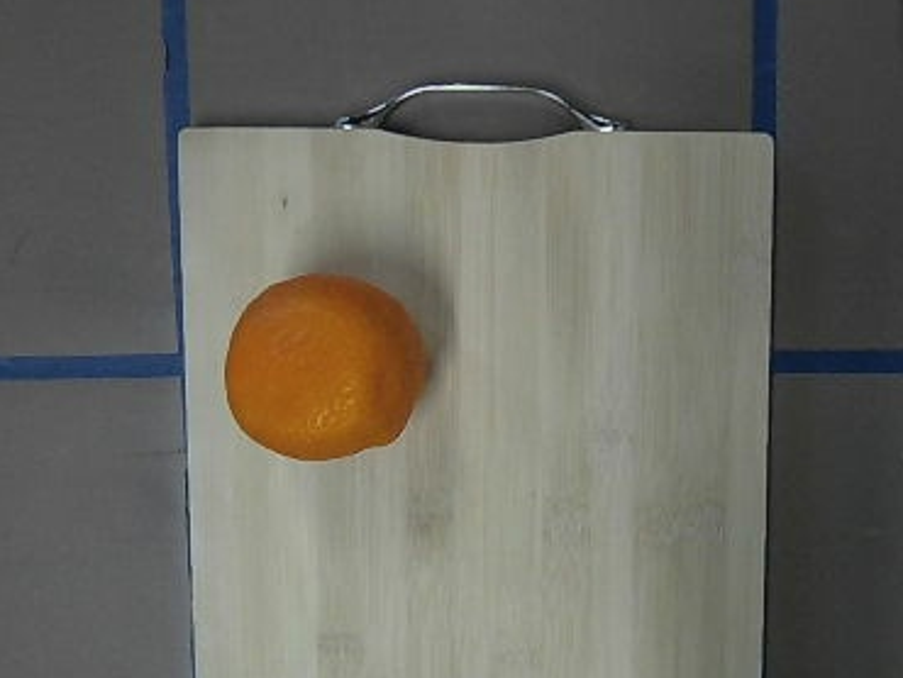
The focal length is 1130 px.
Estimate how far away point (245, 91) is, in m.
0.440
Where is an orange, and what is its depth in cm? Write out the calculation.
Position in the image: (325, 359)
Edges: (225, 367), (425, 367)
Apparent size = 425 - 225 = 200 px
Actual size ~ 6.9 cm
Distance from the camera = focal length * actual size / apparent size = 1130 * 6.9 / 200 = 39.0 cm
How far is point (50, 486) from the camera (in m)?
0.469
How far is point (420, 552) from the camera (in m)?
0.459
